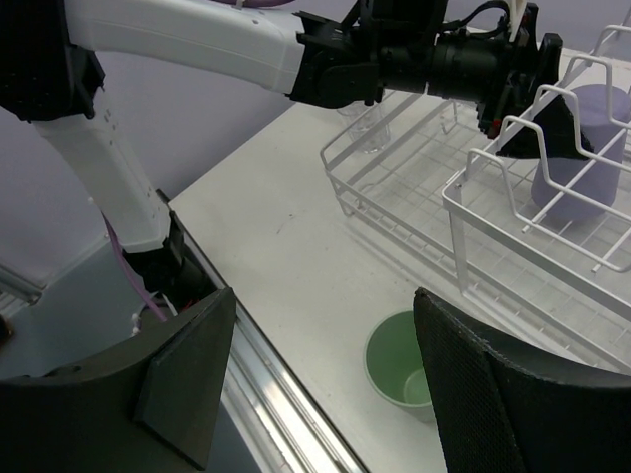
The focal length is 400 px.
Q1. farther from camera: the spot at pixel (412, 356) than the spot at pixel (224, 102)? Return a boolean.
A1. False

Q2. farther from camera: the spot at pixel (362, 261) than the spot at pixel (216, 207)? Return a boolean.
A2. False

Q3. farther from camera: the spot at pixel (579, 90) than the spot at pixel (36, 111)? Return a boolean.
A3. True

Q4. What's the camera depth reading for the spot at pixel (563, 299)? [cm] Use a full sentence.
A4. The distance from the camera to the spot at pixel (563, 299) comes out to 43 centimeters.

